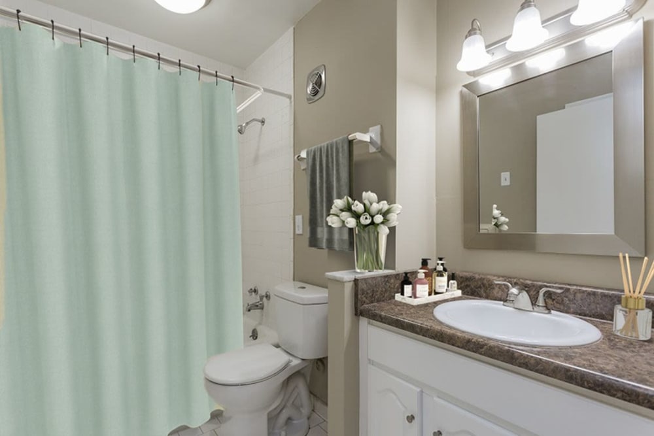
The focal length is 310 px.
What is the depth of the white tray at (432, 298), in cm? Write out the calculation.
Endpoints: (394, 300), (461, 295)
Actual size ≈ 28.3 cm
Size in pixels = √((461 - 394)² + (300 - 295)²) = 67 px
Distance from the camera = focal length · actual size / size in pixels = 310 · 28.3 / 67 = 130.9 cm
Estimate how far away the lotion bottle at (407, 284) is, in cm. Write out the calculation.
Endpoints: (407, 272), (406, 297)
Actual size ≈ 10.7 cm
Size in pixels = √((407 - 406)² + (297 - 272)²) = 25 px
Distance from the camera = focal length · actual size / size in pixels = 310 · 10.7 / 25 = 132.7 cm
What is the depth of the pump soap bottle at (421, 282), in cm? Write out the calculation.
Endpoints: (420, 269), (420, 298)
Actual size ≈ 11.9 cm
Size in pixels = 298 - 269 = 29 px
Distance from the camera = focal length · actual size / size in pixels = 310 · 11.9 / 29 = 127.2 cm
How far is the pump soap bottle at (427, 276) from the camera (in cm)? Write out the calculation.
Endpoints: (424, 258), (430, 295)
Actual size ≈ 16.6 cm
Size in pixels = √((430 - 424)² + (295 - 258)²) = 37 px
Distance from the camera = focal length · actual size / size in pixels = 310 · 16.6 / 37 = 139.1 cm
